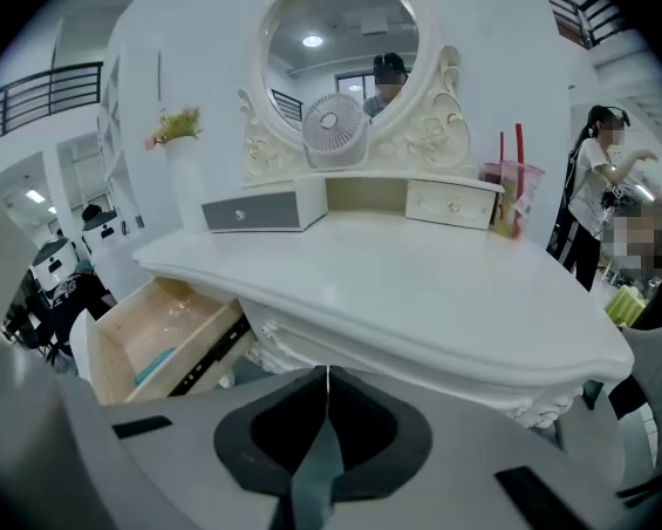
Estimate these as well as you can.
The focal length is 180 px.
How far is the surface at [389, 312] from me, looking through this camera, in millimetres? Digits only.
128

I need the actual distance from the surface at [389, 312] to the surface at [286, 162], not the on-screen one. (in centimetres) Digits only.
54.0

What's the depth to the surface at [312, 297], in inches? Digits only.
5.8

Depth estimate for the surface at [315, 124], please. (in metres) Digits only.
0.352

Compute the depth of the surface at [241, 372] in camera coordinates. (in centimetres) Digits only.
76.2

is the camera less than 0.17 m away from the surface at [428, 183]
nope

